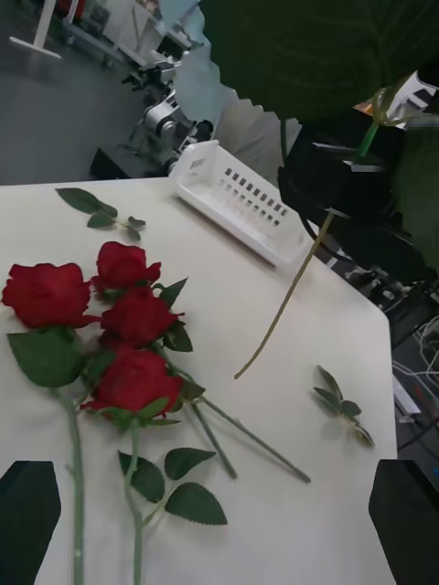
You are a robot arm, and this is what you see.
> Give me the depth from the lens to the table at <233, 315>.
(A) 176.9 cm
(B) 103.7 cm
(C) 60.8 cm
(C)
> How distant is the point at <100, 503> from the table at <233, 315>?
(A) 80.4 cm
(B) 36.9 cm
(B)
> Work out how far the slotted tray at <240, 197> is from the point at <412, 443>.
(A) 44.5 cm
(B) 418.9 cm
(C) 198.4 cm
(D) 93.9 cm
(C)
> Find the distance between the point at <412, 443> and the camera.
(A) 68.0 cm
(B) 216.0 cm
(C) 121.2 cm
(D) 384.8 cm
(B)
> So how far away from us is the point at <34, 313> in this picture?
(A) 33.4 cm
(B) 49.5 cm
(A)
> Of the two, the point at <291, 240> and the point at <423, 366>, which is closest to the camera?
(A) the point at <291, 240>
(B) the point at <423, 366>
(A)
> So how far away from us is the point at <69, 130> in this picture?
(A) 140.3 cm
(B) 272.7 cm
(B)
